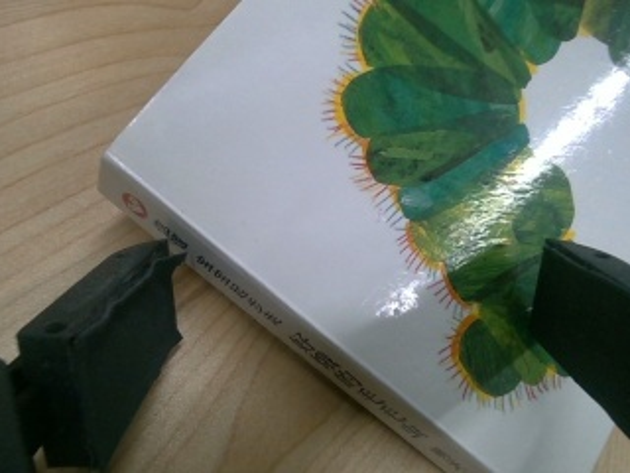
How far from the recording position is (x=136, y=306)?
0.233 ft

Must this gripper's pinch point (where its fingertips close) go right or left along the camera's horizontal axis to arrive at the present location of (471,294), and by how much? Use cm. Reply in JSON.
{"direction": "right", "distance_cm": 2.7}

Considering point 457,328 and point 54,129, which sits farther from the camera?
point 54,129

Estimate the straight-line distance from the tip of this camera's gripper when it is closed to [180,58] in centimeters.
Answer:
9.3

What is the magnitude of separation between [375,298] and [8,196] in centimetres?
9.1

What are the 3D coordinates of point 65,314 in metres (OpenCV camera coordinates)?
(-0.035, 0.011, 0.060)

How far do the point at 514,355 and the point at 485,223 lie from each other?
0.030 m

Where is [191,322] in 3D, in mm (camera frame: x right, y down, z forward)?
(-30, 21, 105)

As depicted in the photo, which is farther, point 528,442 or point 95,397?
point 528,442

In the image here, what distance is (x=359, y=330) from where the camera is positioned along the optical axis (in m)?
0.088

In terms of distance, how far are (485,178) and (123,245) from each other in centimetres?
9.1

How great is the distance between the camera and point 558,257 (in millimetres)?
87

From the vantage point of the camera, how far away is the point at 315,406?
10.7 centimetres

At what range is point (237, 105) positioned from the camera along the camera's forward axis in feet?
0.298

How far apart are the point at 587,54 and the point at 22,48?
6.32 inches

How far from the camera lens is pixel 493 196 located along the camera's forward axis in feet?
0.333

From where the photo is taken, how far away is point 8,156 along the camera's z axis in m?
0.106

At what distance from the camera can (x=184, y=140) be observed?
8.7 centimetres

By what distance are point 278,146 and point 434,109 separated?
0.128ft

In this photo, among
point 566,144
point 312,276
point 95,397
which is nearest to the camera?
point 95,397

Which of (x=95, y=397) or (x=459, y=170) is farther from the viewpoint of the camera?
(x=459, y=170)

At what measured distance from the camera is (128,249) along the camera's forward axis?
83mm

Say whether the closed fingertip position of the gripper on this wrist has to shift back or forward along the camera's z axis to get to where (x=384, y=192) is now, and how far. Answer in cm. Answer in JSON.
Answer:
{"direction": "back", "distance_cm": 1.8}

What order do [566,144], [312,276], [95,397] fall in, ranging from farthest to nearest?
[566,144] > [312,276] > [95,397]

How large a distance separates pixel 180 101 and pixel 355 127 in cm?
3.8

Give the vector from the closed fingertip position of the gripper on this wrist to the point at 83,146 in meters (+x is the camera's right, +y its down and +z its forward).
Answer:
(-0.071, -0.032, 0.002)

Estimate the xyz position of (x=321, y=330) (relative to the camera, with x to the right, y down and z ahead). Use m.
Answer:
(0.001, 0.019, 0.086)
